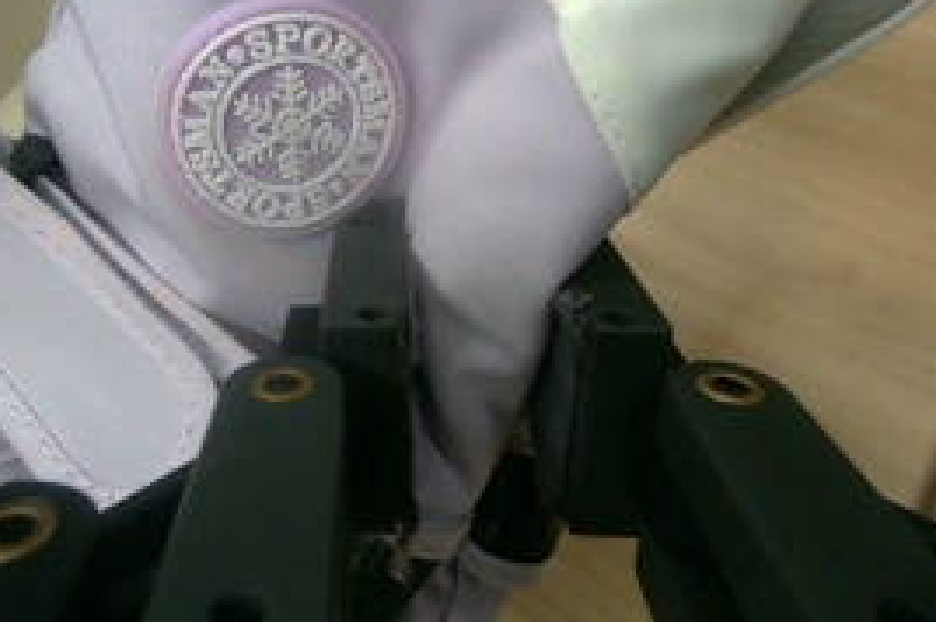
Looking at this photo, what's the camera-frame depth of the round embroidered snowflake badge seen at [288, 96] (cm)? 8.4 cm, roughly.
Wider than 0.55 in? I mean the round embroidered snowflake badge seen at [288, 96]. Yep.
